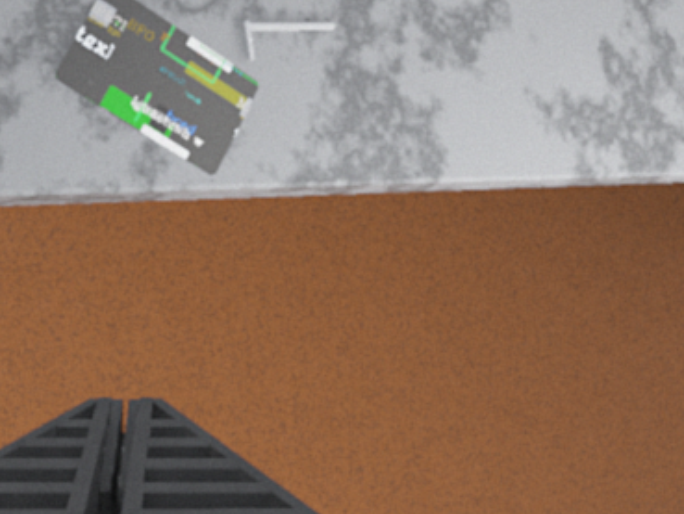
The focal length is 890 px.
What is the Euclidean distance between the card at (158, 80) and the hex key at (278, 26) in millimetres?
70 millimeters
Need depth of the spot at (393, 0) from the camera. Give it in millimetres.
474 millimeters
I'm trying to tell which is farther from the camera, the spot at (336, 394) or the card at (158, 80).
The spot at (336, 394)
Which lies at a shorter distance from the camera: the hex key at (278, 26) or the spot at (531, 6)?
The hex key at (278, 26)
Is the separation between the spot at (584, 368) and the camera under 1200 millimeters?
No
